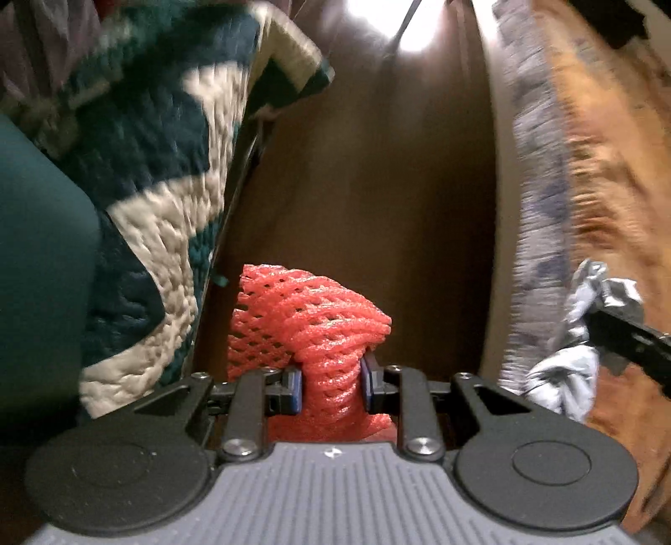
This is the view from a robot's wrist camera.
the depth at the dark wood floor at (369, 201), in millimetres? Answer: 667 mm.
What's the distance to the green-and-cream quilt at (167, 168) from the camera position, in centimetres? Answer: 23 cm.
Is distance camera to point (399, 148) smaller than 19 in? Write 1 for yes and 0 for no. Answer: 0
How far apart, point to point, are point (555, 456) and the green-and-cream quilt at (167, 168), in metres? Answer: 0.29 m.
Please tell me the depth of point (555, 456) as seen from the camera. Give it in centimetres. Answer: 5 cm.
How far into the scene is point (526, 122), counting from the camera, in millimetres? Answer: 449 mm.
